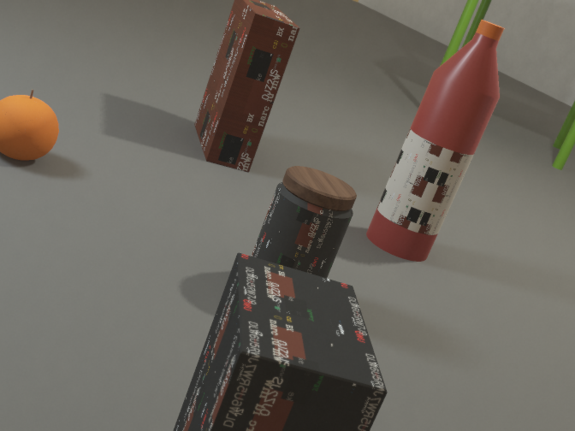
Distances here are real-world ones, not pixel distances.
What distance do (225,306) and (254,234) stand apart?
20.62 inches

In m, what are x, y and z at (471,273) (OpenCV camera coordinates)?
(0.249, 0.078, 1.073)

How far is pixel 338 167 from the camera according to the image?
134.0cm

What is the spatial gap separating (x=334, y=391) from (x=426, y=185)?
0.686 metres

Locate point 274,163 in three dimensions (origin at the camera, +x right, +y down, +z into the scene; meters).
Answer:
(-0.020, -0.080, 1.226)

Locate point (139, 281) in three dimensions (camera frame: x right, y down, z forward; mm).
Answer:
(-135, 61, 727)

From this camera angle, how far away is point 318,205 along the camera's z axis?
2.446ft

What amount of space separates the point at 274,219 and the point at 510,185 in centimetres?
105.4

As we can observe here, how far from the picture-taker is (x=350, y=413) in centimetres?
34.3

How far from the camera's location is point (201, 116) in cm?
122.9

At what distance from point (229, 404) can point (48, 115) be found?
616 millimetres

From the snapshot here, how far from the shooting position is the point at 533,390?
80.4 cm

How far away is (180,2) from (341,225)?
6.250 ft

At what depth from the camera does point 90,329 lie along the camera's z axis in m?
0.626

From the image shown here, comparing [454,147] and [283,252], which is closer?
[283,252]

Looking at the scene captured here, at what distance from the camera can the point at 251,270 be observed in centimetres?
40.5

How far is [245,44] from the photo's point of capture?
1.063 m

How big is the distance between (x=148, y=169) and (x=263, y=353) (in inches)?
27.70

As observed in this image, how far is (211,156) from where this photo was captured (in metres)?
1.118
